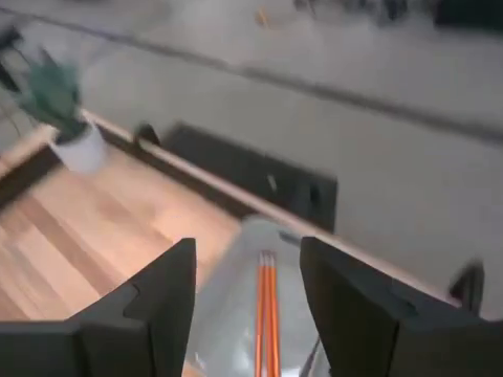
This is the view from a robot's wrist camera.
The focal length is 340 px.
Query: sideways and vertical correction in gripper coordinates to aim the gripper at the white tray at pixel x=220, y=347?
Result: Go 0.2 in left and 10.9 in down.
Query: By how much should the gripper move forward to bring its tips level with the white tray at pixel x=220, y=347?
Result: 9.1 in or so.
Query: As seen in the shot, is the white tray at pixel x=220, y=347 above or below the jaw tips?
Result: In the shot, the white tray at pixel x=220, y=347 is below the jaw tips.
